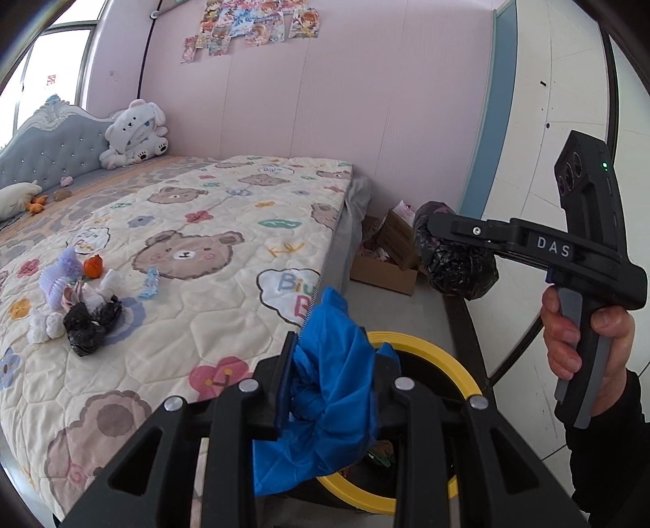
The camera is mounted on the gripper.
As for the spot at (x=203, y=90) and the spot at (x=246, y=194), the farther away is the spot at (x=203, y=90).
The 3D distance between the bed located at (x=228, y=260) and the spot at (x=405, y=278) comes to 1206 mm.
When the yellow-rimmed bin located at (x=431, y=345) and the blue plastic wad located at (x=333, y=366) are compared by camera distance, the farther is the yellow-rimmed bin.
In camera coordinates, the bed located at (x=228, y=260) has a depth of 435 mm.
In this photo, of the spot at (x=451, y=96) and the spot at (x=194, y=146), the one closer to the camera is the spot at (x=451, y=96).
